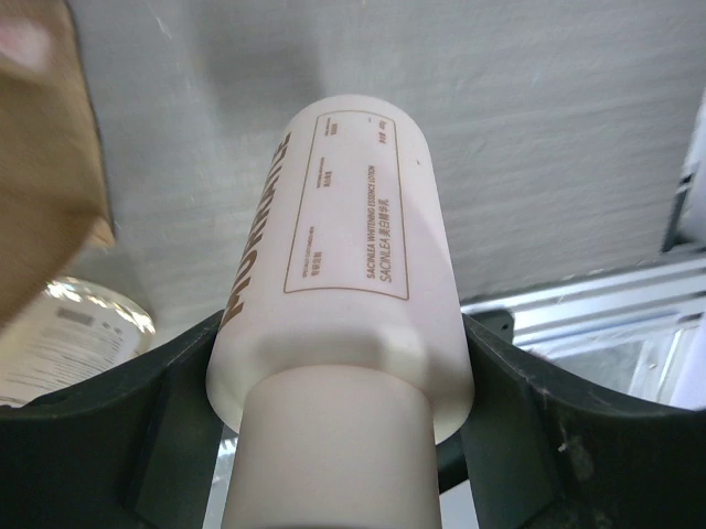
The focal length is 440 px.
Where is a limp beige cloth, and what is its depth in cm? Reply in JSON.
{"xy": [55, 209], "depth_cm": 26.8}
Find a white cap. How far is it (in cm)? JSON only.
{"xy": [337, 452], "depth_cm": 7.8}
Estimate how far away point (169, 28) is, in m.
0.251
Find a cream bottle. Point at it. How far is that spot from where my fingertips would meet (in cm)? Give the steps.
Where the fingertips would meet: at (340, 321), depth ≈ 14.9 cm
Cream bottle: at (339, 377), depth ≈ 9.0 cm
Ahead = object depth - fingertip depth = 9.0 - 14.9 = -5.9 cm
Right of the fingertips ≈ 0.1 cm
Down from the fingertips ≈ 0.5 cm
Straight-line distance = √(ahead² + right² + down²) = √((-5.9)² + 0.1² + 0.5²) = 5.9 cm
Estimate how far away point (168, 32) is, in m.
0.252
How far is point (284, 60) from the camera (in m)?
0.268
